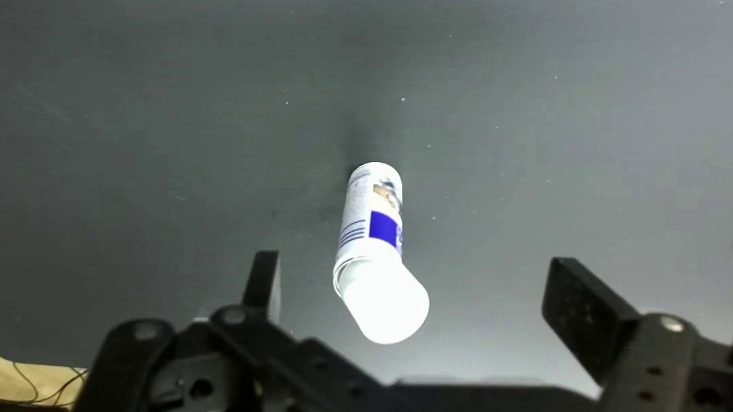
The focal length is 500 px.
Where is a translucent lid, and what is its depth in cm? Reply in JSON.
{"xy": [384, 294], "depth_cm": 38.9}
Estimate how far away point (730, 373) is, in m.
0.109
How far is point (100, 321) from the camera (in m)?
0.781
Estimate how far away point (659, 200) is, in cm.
53.8
